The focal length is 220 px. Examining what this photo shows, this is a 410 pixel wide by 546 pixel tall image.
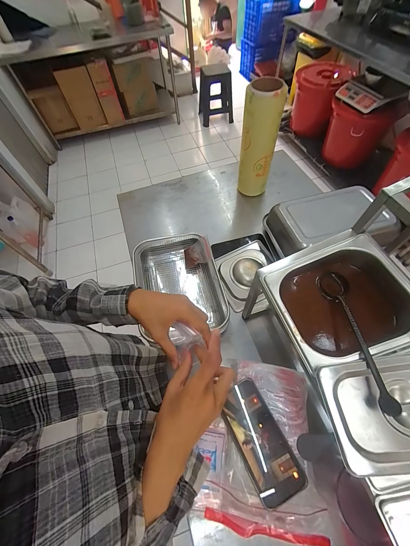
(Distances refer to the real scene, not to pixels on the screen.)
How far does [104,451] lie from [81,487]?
34 mm

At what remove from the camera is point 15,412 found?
0.172 m

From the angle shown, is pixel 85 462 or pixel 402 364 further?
pixel 402 364

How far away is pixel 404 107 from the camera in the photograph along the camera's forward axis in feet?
4.665

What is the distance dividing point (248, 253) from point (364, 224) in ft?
1.060

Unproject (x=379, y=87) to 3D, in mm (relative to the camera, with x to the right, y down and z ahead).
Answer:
(1160, -1241, 1466)

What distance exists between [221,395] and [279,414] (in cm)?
18.5

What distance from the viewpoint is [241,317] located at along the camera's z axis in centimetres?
57.6

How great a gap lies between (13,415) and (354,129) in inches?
86.98

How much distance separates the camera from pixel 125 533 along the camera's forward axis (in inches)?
7.76

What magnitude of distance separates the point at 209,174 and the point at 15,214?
1.664 meters

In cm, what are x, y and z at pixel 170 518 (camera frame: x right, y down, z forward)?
(-4.0, 28.4, 26.4)

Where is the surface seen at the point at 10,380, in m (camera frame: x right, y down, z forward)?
(-0.160, 0.088, 0.183)

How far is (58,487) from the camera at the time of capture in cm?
16.6

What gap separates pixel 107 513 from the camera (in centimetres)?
18.5

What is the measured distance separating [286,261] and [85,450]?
34.7 cm

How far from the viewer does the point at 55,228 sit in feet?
6.139

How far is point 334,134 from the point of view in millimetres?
1731

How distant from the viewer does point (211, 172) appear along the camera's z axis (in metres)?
0.863

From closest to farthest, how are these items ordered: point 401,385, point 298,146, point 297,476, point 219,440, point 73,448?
point 73,448 → point 401,385 → point 297,476 → point 219,440 → point 298,146

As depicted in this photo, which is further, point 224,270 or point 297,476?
point 224,270

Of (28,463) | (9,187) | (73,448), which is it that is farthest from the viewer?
(9,187)

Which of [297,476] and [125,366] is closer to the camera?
[125,366]
